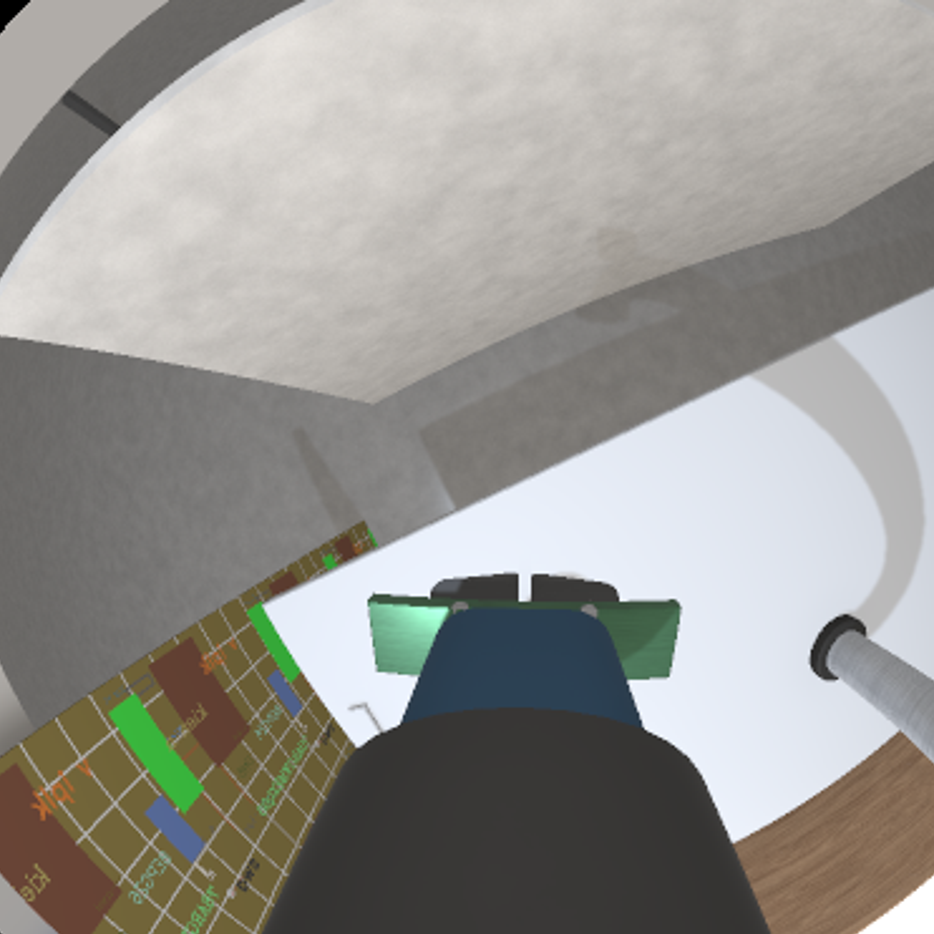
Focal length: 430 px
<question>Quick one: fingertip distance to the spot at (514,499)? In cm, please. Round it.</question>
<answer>24</answer>
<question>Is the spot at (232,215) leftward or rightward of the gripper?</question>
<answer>left</answer>
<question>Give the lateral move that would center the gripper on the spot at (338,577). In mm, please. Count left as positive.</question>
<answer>192</answer>
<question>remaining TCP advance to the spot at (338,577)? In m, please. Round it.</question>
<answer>0.23</answer>
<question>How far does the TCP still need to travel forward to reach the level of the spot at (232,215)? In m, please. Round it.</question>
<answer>0.13</answer>
